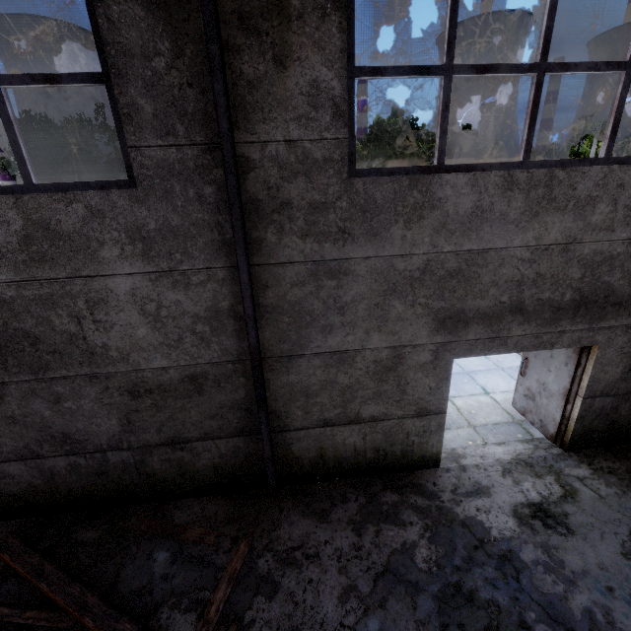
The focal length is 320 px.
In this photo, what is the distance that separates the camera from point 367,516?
4852mm

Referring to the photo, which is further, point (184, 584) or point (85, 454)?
point (85, 454)

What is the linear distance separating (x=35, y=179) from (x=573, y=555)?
8.10 meters

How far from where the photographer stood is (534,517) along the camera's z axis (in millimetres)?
4715

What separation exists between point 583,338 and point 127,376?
681 centimetres

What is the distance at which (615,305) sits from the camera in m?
4.75

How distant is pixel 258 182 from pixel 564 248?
4181 mm

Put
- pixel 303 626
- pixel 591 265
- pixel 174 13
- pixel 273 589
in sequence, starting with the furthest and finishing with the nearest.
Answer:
pixel 591 265
pixel 273 589
pixel 303 626
pixel 174 13

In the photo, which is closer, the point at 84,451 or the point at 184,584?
the point at 184,584

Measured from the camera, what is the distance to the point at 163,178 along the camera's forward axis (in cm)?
354

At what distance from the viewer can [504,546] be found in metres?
4.35

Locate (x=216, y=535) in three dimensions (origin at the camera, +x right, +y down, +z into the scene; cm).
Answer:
(-145, 323, 462)

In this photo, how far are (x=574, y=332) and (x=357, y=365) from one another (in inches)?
134

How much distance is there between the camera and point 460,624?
11.8 feet

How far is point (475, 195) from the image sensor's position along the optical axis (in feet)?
13.0

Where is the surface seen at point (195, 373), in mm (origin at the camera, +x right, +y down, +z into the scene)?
(-1689, 813, 4449)

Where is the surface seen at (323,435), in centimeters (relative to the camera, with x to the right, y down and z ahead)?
(14, 193, 509)

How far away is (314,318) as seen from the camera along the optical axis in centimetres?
434

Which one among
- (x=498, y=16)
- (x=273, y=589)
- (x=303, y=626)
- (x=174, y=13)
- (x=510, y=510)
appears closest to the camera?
(x=174, y=13)

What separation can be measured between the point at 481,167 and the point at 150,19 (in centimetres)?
388

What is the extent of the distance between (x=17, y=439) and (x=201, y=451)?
2.56 meters

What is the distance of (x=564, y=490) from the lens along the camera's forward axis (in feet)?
16.7
